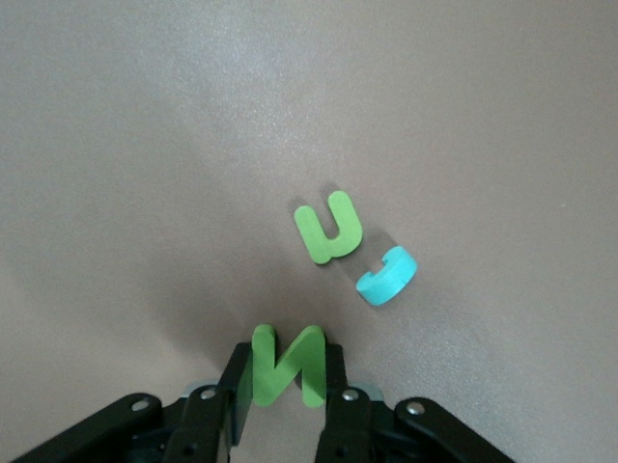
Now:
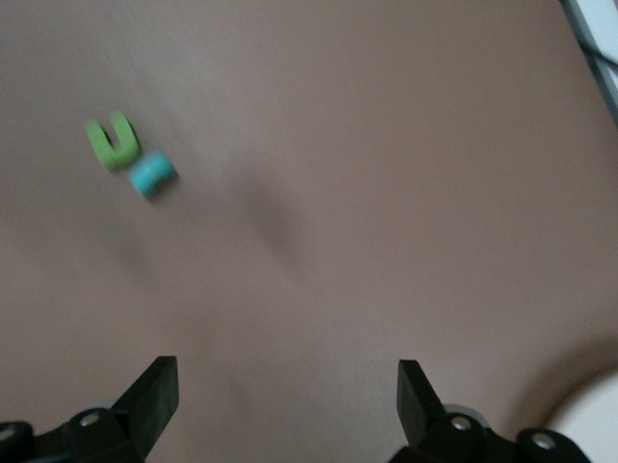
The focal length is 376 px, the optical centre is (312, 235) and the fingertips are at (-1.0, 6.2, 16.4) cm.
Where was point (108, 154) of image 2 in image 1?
[322, 246]
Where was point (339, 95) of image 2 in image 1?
out of view
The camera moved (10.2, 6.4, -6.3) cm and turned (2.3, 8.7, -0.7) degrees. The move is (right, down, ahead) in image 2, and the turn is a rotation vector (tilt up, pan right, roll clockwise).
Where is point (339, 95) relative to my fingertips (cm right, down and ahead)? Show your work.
In image 1: out of view, so can't triangulate
Depth by eye ≈ 23.7 cm
Right of the camera = (x - centre x) × depth / focal length = (339 - 312) × 23.7 / 376 = 1.7 cm
Down from the camera = (y - centre y) × depth / focal length = (95 - 235) × 23.7 / 376 = -8.8 cm
From the fingertips = (right, down, depth) - fingertips = (1.7, -8.8, 23.7) - (-1.0, 6.2, 16.4) = (2.7, -15.0, 7.3) cm
Is that point where the fingertips would close? no
